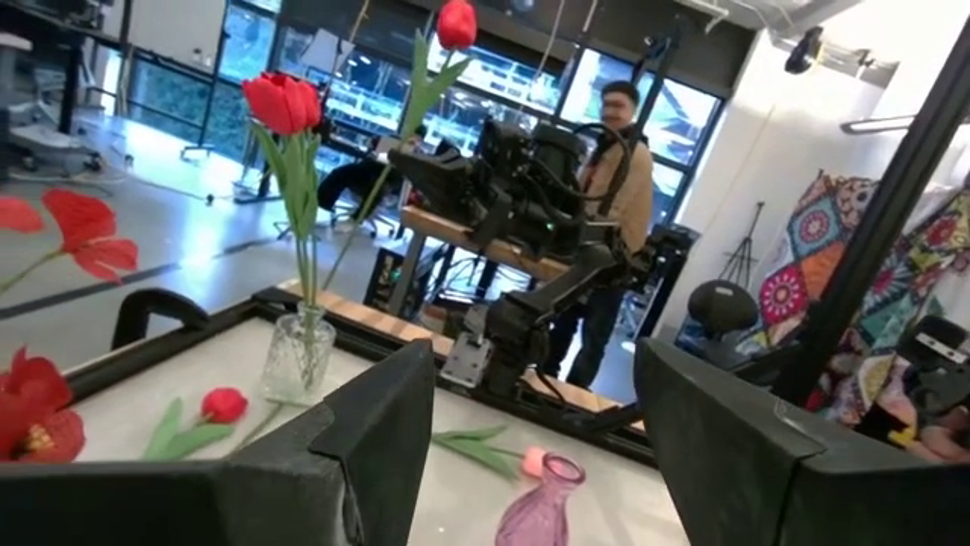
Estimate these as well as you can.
Please report the left/right offset of the leaf at (203, 434) from the gripper. (Unit: m)
=> left: 0.267
How far apart are the fingertips and the red tulip at (281, 97)? (Unit: m)
=> 0.386
Along the approach vector, what's the offset from the TCP to the leaf at (203, 434)? (Unit: m)
=> 0.264
